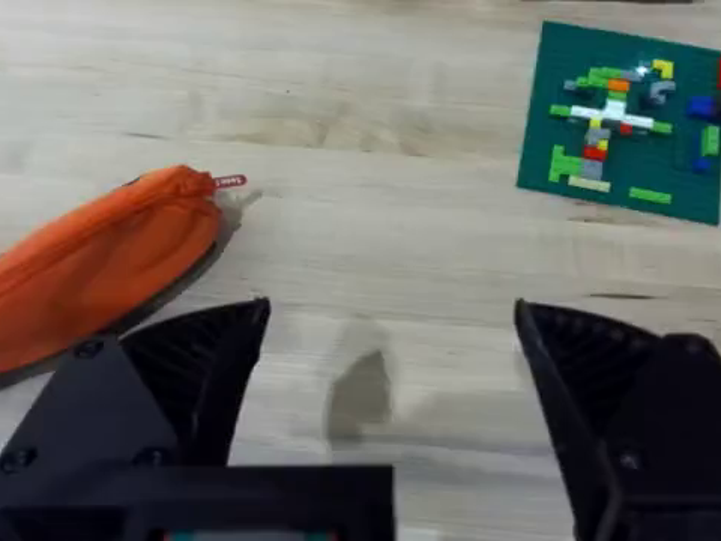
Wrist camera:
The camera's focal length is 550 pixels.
From the camera, how far is the spot at x=434, y=244? Answer in cm. Answer: 43.3 centimetres.
From the camera, how far is the spot at x=550, y=143? Answer in cm. Answer: 44.5 centimetres.
Please verify whether the lens is less than 100 centimetres from the spot at x=431, y=87. (yes/no) Answer: Yes.
Q: distance between the spot at x=325, y=178 and the spot at x=718, y=325? Answer in cm. Answer: 32.6 centimetres.
